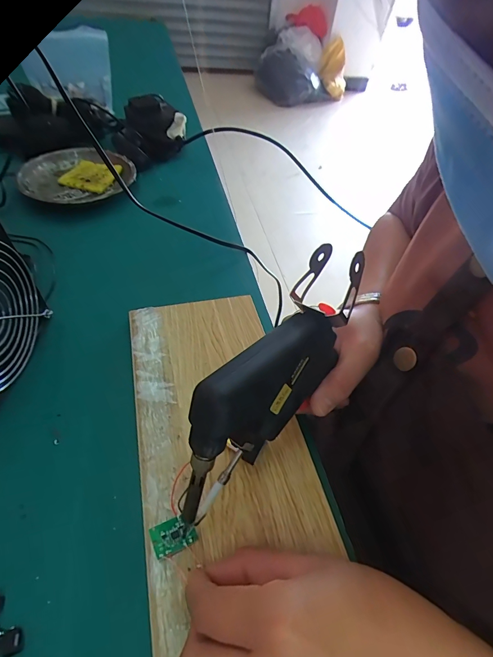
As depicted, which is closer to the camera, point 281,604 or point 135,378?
point 281,604

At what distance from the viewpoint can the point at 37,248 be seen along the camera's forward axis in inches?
15.64

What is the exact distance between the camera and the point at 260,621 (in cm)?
14.5

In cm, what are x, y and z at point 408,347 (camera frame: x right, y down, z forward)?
(11.1, 1.3, 24.4)

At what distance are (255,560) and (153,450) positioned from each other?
101 mm

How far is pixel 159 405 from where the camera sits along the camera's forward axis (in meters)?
0.276

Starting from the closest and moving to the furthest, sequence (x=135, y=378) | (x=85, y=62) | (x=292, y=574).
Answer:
1. (x=292, y=574)
2. (x=135, y=378)
3. (x=85, y=62)

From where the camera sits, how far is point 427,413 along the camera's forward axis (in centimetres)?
23.1

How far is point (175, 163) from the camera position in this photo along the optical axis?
0.546 metres

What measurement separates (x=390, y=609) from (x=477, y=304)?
0.168 metres

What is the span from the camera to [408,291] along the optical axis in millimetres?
256

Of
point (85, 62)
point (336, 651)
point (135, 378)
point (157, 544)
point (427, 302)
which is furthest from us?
point (85, 62)

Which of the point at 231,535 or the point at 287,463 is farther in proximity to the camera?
the point at 287,463

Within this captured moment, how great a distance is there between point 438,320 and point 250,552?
0.596 ft

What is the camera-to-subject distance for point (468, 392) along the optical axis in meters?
0.219

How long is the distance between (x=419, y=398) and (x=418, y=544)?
8.7 centimetres

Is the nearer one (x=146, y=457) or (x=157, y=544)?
(x=157, y=544)

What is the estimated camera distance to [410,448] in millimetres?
235

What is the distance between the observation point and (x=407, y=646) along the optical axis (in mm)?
148

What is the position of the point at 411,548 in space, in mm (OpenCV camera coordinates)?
(99, 132, 213)

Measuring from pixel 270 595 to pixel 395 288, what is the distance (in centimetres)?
21.8

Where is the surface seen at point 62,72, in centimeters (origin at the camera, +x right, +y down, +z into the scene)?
(-30.5, -42.5, 58.8)

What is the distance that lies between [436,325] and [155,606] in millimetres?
237
